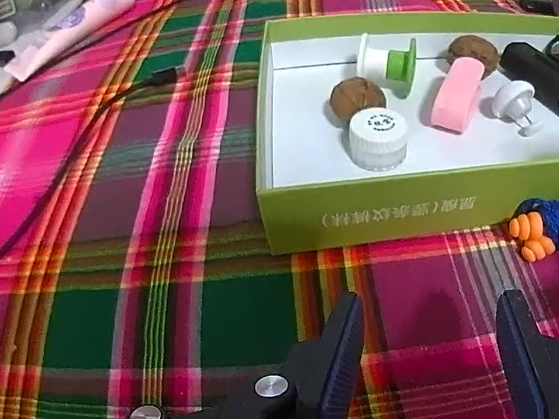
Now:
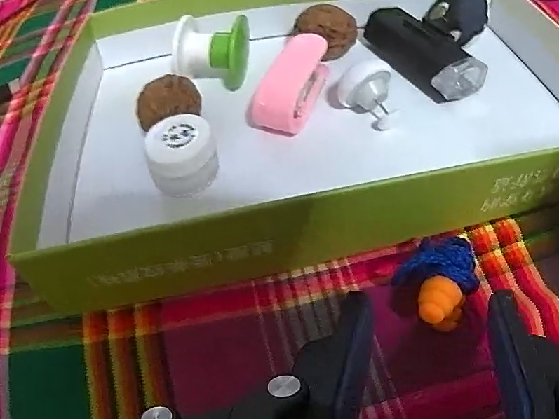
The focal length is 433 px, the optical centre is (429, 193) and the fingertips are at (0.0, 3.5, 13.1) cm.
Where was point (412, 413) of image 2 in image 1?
out of view
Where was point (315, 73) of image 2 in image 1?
[477, 89]
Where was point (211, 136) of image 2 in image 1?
[407, 126]
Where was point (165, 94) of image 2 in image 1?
[362, 91]
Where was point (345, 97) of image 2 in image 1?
[499, 109]
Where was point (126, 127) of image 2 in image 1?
[311, 116]
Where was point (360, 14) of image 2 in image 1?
[498, 45]
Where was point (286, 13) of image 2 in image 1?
[438, 40]
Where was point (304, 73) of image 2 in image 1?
[472, 88]
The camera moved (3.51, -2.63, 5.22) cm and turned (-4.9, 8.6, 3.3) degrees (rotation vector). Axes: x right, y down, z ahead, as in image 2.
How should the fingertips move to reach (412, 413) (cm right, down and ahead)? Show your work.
In image 1: out of view, so can't triangulate
Depth by eye ≈ 11.1 cm
Right of the camera ≈ -0.5 cm
Down from the camera ≈ 6.2 cm
From the fingertips = (right, down, depth) - fingertips = (-0.5, 6.2, 11.1) - (0.0, 3.5, 13.1) = (-0.5, 2.7, -2.0) cm
Would closing now pinch that exact spot? no
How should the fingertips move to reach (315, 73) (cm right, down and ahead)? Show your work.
In image 1: (477, 89)
Lens distortion: small
With the camera's turn undone = (477, 89) rotated by (4.9, -8.6, -3.3) degrees = (405, 49)
Disparity in x = 405 - 315 = 90 px
Pixels from centre = 405 - 429 = -24 px
Depth = (focal length · move right - pixels from centre · move ahead) / disparity = (433 · 3.51 - (-24) · 5.22) / 90 = (1519.83 - (-125.28)) / 90 = 1645.11 / 90 = 18.3 cm
Right of the camera ≈ -5.0 cm
Down from the camera ≈ -5.3 cm
From the fingertips = (right, down, depth) - fingertips = (-5.0, -5.3, 18.3) - (0.0, 3.5, 13.1) = (-5.0, -8.8, 5.2) cm
Would closing now pinch that exact spot? no
